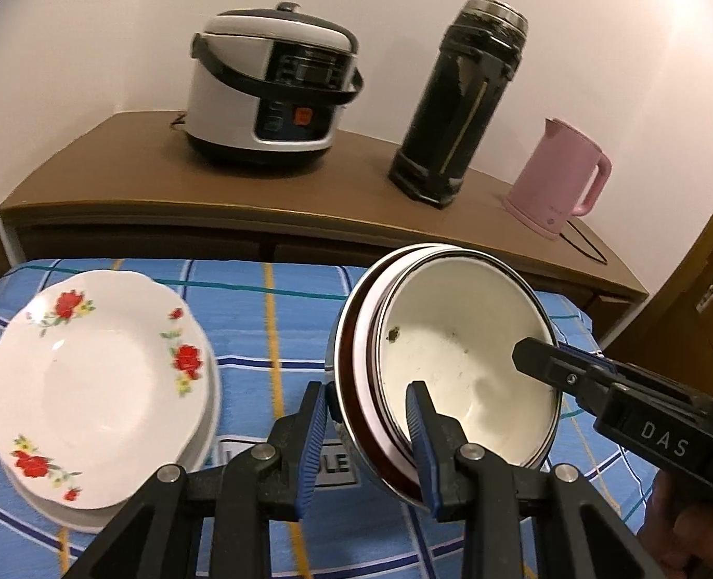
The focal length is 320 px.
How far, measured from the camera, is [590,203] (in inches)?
22.14

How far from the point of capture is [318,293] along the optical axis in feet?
1.018

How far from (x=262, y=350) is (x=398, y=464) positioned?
0.562 feet

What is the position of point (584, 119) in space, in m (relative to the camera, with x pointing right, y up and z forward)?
(0.685, 0.535, 0.688)

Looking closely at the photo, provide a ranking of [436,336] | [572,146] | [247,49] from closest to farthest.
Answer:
[436,336] → [247,49] → [572,146]

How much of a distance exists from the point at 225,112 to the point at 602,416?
1.305ft

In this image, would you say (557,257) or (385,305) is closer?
(385,305)

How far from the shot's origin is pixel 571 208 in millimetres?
547

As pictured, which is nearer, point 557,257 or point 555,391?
point 555,391

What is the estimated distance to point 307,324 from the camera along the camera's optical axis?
277 millimetres

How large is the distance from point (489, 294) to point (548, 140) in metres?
0.542

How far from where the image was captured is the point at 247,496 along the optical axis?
0.192 feet

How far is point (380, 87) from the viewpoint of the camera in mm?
597

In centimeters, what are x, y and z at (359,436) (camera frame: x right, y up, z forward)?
(0.1, -5.0, 10.1)

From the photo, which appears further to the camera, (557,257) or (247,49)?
(557,257)

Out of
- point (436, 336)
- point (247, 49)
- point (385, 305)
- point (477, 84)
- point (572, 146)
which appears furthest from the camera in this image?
point (572, 146)

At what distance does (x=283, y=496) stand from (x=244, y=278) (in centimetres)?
25.4

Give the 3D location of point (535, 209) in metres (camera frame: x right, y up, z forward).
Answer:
(0.356, 0.165, 0.554)

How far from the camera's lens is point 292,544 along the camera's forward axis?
0.145m

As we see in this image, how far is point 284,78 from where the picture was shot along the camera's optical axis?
282 millimetres

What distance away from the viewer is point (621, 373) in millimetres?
129

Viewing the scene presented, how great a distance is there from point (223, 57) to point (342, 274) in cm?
27.9

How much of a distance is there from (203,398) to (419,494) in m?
0.132
